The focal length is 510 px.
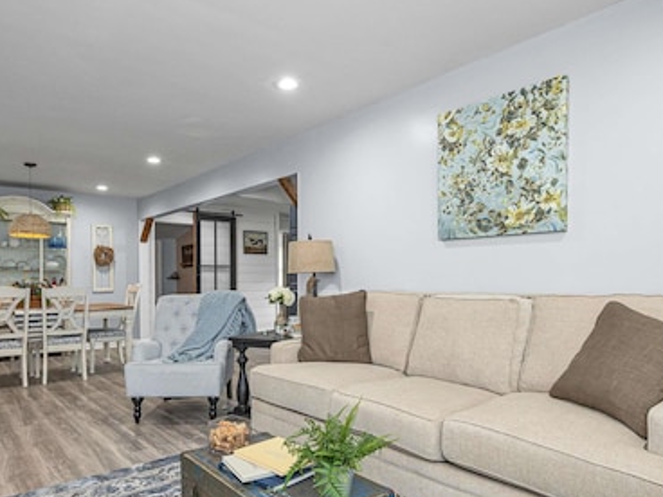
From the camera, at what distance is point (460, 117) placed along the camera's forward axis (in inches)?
131

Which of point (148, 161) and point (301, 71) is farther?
point (148, 161)

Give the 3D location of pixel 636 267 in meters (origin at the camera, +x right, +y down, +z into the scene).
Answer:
(1.49, 0.10, 2.54)

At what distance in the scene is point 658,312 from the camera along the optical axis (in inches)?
87.2

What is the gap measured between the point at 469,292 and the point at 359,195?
1.26 meters

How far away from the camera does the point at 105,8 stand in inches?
101

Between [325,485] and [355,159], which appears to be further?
[355,159]

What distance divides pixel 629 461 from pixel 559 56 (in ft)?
7.18

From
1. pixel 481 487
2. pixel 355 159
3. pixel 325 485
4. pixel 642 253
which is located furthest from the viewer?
pixel 355 159

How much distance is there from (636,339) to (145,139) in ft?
14.2

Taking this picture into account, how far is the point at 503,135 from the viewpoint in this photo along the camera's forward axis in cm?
310

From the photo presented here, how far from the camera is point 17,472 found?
260cm

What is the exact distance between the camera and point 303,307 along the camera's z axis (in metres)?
3.44

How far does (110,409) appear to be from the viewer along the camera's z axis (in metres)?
3.92

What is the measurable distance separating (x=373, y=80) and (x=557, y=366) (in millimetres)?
2181

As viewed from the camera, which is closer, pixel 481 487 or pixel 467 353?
pixel 481 487

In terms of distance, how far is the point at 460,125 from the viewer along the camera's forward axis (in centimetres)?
332

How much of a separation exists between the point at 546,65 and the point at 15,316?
501cm

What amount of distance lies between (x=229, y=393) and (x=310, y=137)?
2374 millimetres

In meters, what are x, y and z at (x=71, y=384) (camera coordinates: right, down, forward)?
(-2.61, 1.37, 4.90)

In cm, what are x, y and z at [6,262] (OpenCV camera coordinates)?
(-449, 20, 688)

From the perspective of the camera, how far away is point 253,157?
540 centimetres

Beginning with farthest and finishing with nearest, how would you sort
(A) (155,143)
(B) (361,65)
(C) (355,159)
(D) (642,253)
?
(A) (155,143)
(C) (355,159)
(B) (361,65)
(D) (642,253)
